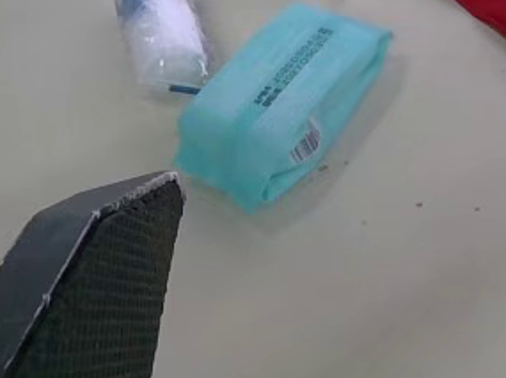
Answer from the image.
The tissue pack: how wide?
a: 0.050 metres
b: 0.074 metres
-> a
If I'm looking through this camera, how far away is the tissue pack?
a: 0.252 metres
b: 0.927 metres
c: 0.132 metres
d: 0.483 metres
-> a
